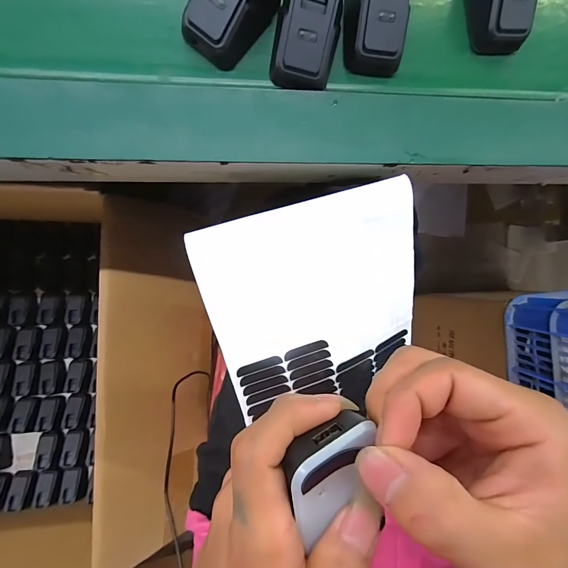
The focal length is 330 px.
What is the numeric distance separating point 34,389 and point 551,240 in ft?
4.59

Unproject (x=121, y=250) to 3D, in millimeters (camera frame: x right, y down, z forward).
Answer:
(-244, -51, 505)

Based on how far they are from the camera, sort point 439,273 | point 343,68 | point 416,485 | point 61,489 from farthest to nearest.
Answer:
point 439,273 > point 61,489 > point 343,68 > point 416,485

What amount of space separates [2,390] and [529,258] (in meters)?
1.40

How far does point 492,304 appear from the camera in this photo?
72.2 centimetres

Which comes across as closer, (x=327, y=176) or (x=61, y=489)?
(x=327, y=176)

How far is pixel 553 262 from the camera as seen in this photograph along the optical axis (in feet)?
3.58

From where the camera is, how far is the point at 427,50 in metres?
0.26

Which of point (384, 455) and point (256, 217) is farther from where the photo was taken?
point (256, 217)

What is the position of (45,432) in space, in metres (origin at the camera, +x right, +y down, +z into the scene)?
(-0.458, 0.285, 0.654)

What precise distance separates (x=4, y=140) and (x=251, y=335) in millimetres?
325

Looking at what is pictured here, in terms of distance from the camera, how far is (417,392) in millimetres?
128

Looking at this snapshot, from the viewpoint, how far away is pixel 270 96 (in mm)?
238

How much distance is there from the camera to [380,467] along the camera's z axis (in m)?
0.12

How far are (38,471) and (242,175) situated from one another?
740 mm

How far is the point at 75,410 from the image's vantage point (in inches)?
26.48

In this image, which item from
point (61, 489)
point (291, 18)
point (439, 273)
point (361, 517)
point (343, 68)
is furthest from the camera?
point (439, 273)

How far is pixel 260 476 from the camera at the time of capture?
12.1 centimetres

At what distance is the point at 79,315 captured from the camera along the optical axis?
667 millimetres

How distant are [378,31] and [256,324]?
225 mm

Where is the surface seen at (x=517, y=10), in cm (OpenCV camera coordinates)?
(17.0, -19.9, 23.2)

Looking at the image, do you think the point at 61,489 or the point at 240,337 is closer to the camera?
the point at 240,337

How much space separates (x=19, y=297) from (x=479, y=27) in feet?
2.66
